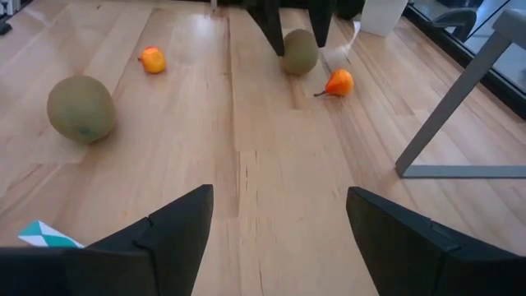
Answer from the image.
Q: Are my finger tips less than 33 centimetres off from the fruit at pixel column 80, row 108? Write 1 for yes and 0 for no.
A: 1
Q: distance gripper fingertips→the grey perforated stand at pixel column 510, row 24? I need it in centimetres. Digits only.
A: 17
